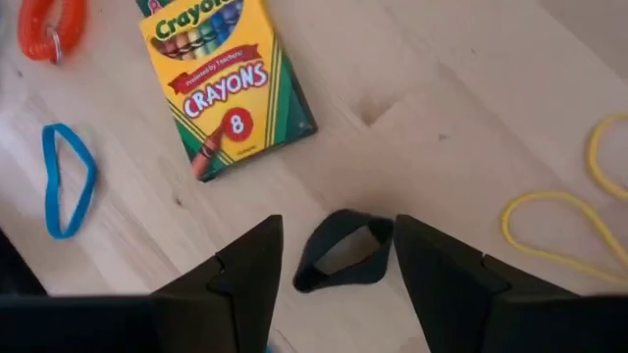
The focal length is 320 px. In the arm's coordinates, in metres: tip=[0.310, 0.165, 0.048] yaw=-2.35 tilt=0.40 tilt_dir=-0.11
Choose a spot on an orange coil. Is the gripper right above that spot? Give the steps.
Orange coil: pixel (35, 39)
Spot straight below the gripper: (361, 205)
Offset right in the image: about -0.207 m
Offset up in the image: about 0.098 m
Image right, in the arm's axes = (cos(yaw), sin(yaw)) = (cos(-2.35), sin(-2.35)) = (-0.703, -0.711)
Image up, in the arm's axes = (-sin(yaw), cos(yaw)) = (0.711, -0.703)
Move = offset right * image right + offset up * image up = -0.207 * (-0.703, -0.711) + 0.098 * (0.711, -0.703) = (0.215, 0.078) m
Target = tip + move = (0.310, 0.165) + (0.215, 0.078) = (0.525, 0.243) m
Distance to move = sqrt(0.215^2 + 0.078^2) = 0.229 m
Lined up (within 0.02 m)? 0.229 >= 0.02, so no
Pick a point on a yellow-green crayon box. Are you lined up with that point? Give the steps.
Yellow-green crayon box: pixel (228, 79)
Spot straight below the gripper: (361, 205)
Offset right in the image: about -0.070 m
Offset up in the image: about 0.065 m
Image right, in the arm's axes = (cos(yaw), sin(yaw)) = (cos(-2.35), sin(-2.35)) = (-0.703, -0.711)
Image up, in the arm's axes = (-sin(yaw), cos(yaw)) = (0.711, -0.703)
Move = offset right * image right + offset up * image up = -0.070 * (-0.703, -0.711) + 0.065 * (0.711, -0.703) = (0.095, 0.004) m
Target = tip + move = (0.310, 0.165) + (0.095, 0.004) = (0.405, 0.169) m
Distance to move = sqrt(0.095^2 + 0.004^2) = 0.095 m
Lined up (within 0.02 m)? 0.095 >= 0.02, so no
